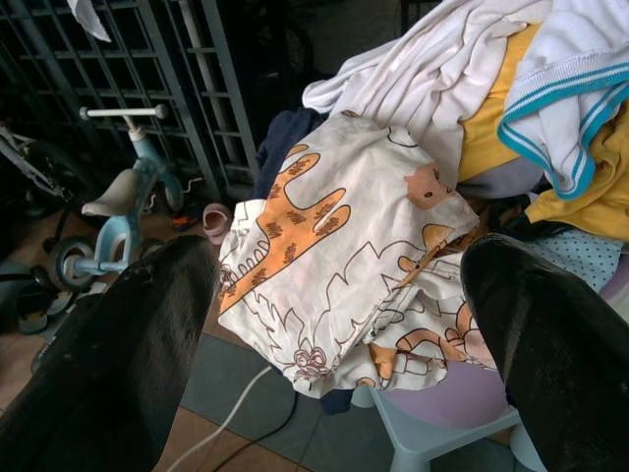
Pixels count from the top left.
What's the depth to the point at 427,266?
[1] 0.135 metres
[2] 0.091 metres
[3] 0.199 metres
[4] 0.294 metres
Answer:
4
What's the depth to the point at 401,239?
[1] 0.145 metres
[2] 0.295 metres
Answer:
2
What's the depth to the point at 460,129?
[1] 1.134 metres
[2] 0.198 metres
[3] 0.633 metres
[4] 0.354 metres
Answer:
4
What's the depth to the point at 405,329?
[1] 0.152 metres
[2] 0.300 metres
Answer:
2
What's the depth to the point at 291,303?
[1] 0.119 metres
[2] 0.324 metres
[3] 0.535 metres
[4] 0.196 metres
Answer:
2
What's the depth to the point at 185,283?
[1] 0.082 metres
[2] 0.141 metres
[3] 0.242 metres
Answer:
1
